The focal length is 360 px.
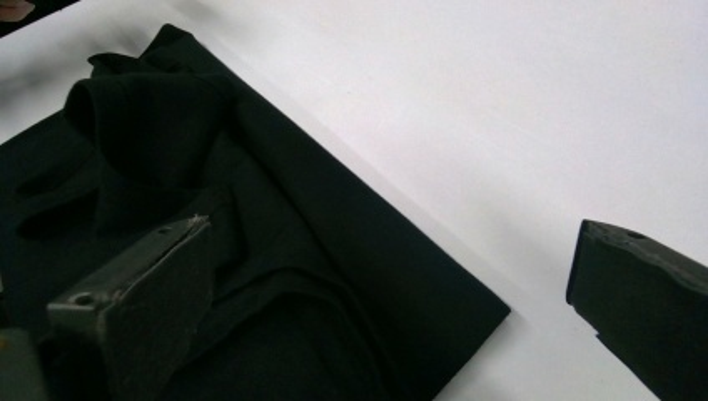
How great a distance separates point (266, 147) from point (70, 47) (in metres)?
0.332

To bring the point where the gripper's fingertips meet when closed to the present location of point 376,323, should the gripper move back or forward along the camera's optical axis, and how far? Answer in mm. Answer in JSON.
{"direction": "forward", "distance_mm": 61}

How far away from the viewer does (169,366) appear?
70 mm

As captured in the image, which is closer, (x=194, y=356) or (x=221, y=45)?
(x=194, y=356)

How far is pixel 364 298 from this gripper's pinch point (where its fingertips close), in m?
0.079

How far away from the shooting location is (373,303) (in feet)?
0.588

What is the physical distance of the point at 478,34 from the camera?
0.283 metres

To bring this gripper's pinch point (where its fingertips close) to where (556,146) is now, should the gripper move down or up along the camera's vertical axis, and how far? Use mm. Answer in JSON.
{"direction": "up", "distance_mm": 41}

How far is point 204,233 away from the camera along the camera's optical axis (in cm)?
8.5

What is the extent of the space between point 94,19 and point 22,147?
0.208 metres

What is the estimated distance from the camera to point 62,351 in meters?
0.053

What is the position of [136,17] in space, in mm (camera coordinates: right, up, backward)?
(-245, 209, -407)

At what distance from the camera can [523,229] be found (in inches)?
7.47

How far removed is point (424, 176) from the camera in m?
0.219

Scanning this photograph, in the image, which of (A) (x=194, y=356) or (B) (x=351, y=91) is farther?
(B) (x=351, y=91)

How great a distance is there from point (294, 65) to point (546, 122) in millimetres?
197

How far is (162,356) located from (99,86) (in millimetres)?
181

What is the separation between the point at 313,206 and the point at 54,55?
384 mm

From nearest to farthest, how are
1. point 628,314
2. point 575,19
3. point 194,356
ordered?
point 628,314 → point 194,356 → point 575,19

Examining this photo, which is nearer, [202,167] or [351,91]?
[202,167]

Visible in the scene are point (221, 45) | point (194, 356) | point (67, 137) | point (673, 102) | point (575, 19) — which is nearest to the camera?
point (194, 356)

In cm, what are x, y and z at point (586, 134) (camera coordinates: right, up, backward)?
(14.0, 4.0, -21.5)

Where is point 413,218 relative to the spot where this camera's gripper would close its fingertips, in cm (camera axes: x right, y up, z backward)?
(2.5, -0.1, -9.3)

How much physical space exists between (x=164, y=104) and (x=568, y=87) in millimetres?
254

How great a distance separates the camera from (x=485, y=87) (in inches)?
9.85

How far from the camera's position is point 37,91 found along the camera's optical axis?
0.355 metres

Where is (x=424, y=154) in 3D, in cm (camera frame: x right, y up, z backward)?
(4.5, 3.0, -22.8)
